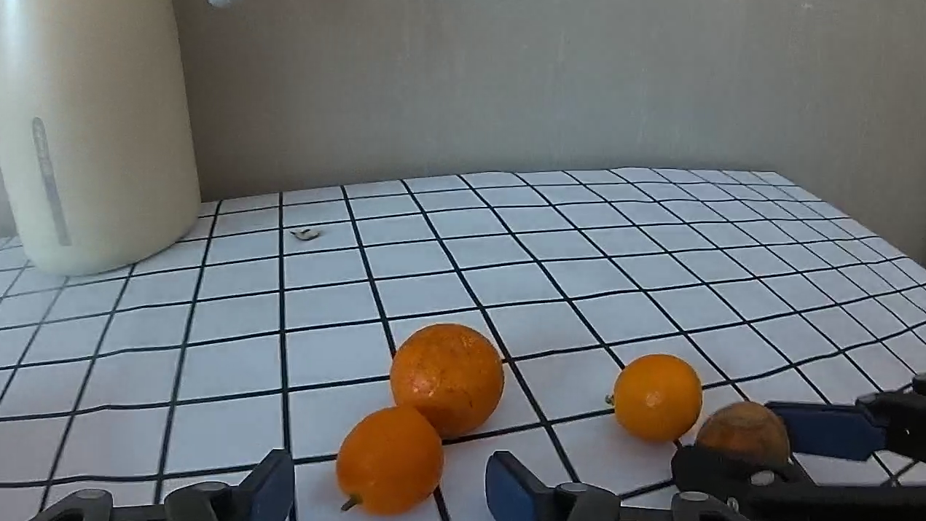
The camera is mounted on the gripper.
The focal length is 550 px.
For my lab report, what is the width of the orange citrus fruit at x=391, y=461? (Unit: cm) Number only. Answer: 3.2
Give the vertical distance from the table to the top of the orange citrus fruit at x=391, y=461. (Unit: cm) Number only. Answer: 2.8
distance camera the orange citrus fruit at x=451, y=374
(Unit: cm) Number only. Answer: 17.7
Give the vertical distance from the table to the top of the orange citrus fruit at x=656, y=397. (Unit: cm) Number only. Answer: 3.0
